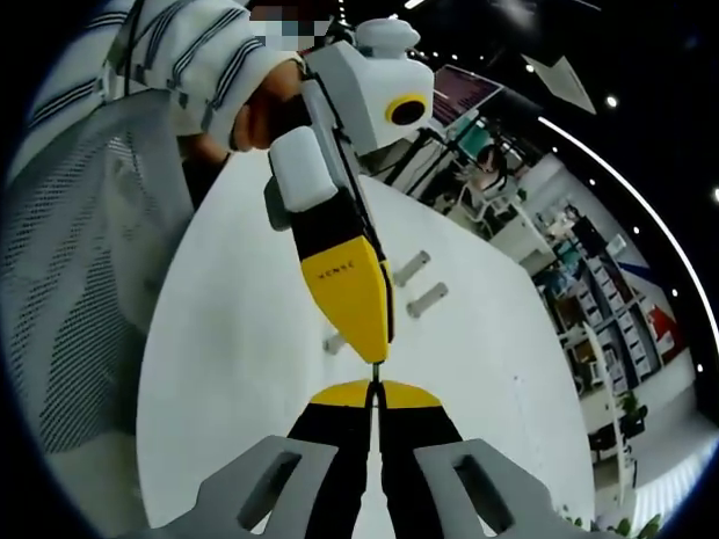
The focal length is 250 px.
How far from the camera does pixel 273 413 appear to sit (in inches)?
6.92

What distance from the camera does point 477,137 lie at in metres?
1.515

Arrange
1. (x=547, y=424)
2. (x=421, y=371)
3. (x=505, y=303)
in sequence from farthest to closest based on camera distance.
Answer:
(x=505, y=303)
(x=547, y=424)
(x=421, y=371)

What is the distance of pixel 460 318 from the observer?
413mm

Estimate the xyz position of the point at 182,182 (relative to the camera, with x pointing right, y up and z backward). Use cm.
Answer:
(-21.2, 10.4, -22.4)

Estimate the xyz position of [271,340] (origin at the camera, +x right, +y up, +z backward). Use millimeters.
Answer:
(-84, -67, -219)

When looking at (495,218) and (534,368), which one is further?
(495,218)

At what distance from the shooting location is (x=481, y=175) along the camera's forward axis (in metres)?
1.910

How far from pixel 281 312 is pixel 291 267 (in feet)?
0.210

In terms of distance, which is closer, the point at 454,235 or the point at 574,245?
the point at 454,235

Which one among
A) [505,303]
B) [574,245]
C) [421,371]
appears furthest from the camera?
[574,245]

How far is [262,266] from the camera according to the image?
0.866ft

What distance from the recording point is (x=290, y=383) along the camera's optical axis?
0.664 feet

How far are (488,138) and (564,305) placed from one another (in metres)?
4.039

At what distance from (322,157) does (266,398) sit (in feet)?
0.631

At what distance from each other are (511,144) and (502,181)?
3.989 metres

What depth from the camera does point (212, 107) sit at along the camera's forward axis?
110mm

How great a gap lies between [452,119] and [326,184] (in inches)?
25.23

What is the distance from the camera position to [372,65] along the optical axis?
0.305 feet

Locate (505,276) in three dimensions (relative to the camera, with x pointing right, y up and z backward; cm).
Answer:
(47.3, -2.1, -70.2)

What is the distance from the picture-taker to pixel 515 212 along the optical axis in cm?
296.3

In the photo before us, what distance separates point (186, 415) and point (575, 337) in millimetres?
3900
